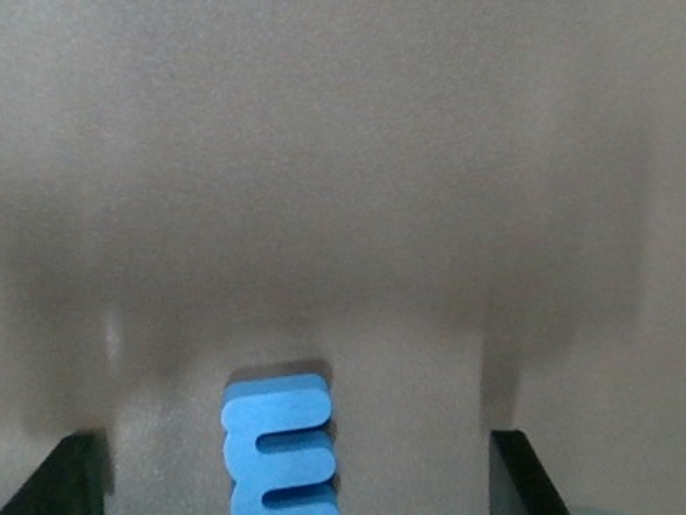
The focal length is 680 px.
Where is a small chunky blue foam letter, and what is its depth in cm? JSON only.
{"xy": [280, 461], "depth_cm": 14.5}
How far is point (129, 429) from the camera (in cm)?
15.1
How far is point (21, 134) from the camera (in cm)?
13.5
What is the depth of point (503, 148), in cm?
15.1
